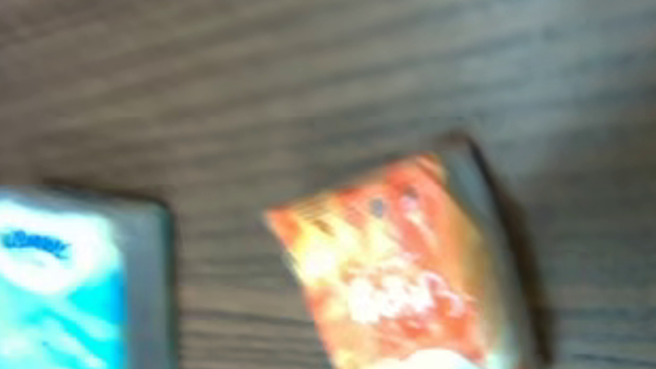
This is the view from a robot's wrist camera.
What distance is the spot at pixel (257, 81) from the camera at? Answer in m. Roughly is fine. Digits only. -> 0.20
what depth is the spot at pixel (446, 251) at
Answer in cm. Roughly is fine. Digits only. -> 16
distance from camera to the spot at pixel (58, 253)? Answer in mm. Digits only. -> 208
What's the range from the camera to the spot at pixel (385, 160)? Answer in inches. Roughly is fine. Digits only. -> 7
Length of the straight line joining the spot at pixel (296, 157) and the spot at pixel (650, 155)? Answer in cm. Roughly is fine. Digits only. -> 10
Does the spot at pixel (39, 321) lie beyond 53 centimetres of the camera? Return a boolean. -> false
